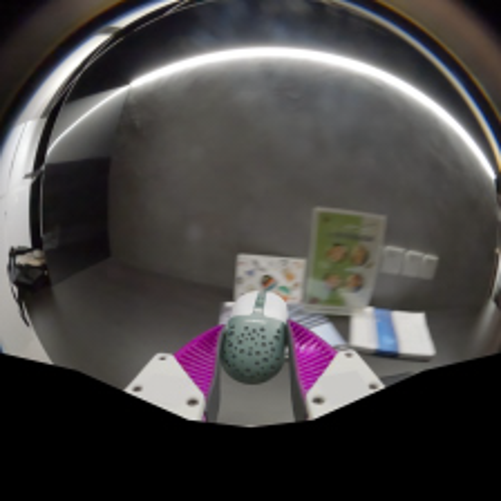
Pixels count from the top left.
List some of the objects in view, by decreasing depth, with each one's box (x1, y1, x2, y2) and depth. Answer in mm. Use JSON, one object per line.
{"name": "white patterned box", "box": [235, 255, 306, 304], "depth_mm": 613}
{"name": "white wall switch", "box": [380, 246, 405, 275], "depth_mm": 541}
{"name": "white wall switch", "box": [403, 250, 423, 277], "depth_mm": 522}
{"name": "green framed sign", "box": [304, 208, 387, 315], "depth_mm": 510}
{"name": "white and blue book", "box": [219, 302, 347, 347], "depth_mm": 494}
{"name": "white and blue book", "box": [349, 306, 436, 360], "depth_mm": 429}

